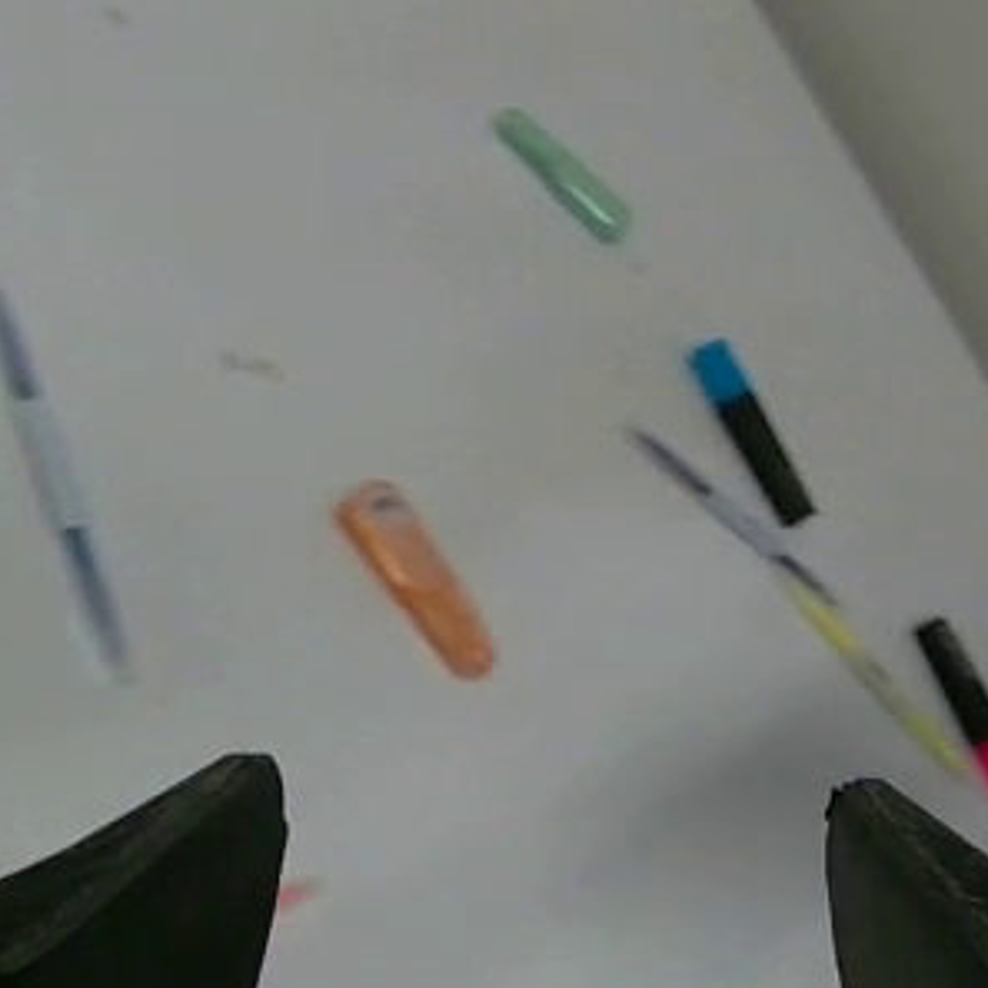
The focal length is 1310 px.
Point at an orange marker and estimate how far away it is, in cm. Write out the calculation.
Location: (380, 520)
Edges: (355, 489), (487, 669)
Apparent size = √((487 - 355)² + (669 - 489)²) = 223 px
Real size ≈ 8.5 cm
Distance = focal length · real size / apparent size = 1310 · 8.5 / 223 = 49.9 cm
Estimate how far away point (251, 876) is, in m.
0.142
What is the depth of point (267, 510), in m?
0.484
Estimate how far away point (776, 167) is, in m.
0.838
